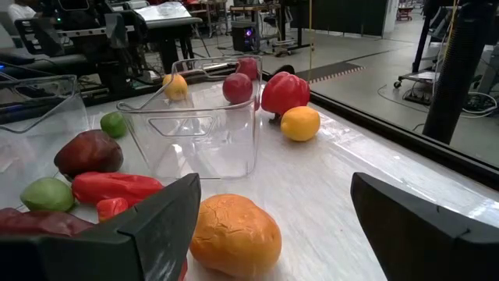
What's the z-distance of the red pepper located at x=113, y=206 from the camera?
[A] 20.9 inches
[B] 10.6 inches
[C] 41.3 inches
[B]
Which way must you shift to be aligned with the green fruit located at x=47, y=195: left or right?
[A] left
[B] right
[A]
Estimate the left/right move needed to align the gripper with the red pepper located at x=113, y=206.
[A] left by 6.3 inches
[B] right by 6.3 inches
[A]
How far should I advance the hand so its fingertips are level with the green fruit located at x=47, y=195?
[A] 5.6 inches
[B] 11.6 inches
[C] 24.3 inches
[A]
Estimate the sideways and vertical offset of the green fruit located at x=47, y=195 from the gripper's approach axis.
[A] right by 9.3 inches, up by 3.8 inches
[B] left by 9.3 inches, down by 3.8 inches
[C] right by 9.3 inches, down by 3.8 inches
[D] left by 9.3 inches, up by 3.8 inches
[B]
